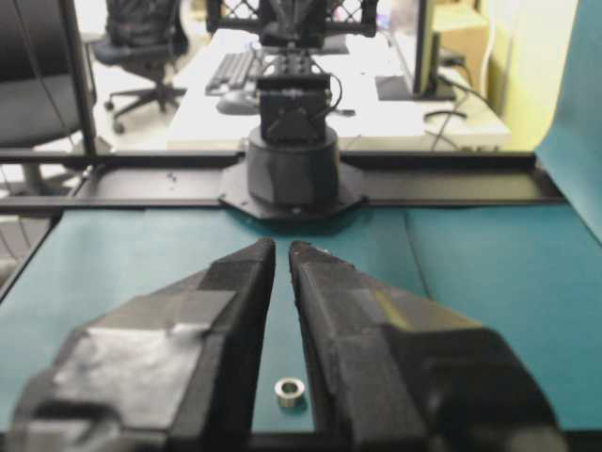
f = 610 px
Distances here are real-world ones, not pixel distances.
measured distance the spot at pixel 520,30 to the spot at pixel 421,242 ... 1.61 metres
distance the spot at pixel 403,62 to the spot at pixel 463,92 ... 0.15 metres
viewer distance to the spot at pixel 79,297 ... 0.60 metres
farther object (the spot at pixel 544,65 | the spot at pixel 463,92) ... the spot at pixel 544,65
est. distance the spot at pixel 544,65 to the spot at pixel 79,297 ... 1.72 metres
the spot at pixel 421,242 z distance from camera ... 0.67 metres
